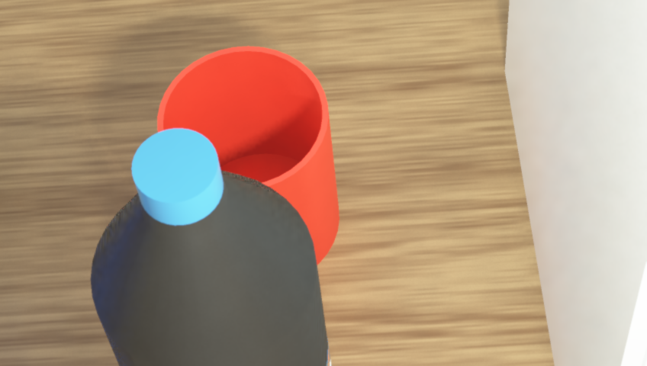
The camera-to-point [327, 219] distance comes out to 34 inches.
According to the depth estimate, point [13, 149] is 37 inches from the camera.
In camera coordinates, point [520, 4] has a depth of 33 inches.
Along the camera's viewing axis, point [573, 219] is 28 inches out.
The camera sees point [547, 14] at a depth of 29 inches.
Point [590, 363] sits 28 inches from the camera.
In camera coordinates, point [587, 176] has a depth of 26 inches.
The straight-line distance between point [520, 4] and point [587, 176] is 7 inches.
